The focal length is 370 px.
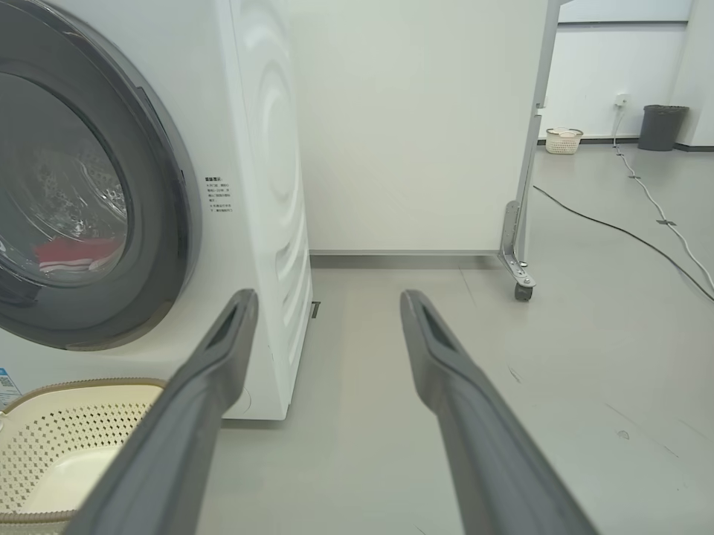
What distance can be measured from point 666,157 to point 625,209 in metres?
1.33

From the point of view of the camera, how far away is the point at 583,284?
1156 millimetres

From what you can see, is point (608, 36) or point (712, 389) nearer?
point (712, 389)

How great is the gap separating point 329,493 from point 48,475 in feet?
1.53

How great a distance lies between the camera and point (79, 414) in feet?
1.83

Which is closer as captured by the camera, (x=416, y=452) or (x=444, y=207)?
(x=416, y=452)

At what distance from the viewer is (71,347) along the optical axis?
1.642 feet

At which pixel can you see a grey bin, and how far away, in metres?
(663, 127), 2.695 metres

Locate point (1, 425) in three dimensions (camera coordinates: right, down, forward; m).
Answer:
(-0.533, 0.236, 0.471)

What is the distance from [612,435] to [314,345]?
60.2cm

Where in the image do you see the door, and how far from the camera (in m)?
(166, 223), 0.419 m

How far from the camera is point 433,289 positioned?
3.720ft

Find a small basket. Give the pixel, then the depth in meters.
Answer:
(562,140), 2.764 meters

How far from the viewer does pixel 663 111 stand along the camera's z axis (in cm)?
267.3

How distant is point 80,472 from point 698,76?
12.267 feet

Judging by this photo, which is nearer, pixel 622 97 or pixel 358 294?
pixel 358 294

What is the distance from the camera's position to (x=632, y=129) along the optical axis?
2.95 metres

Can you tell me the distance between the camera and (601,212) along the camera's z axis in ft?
5.65

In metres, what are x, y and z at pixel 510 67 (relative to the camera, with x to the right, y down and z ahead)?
(0.359, -0.472, 0.947)

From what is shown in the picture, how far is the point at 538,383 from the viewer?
2.575ft
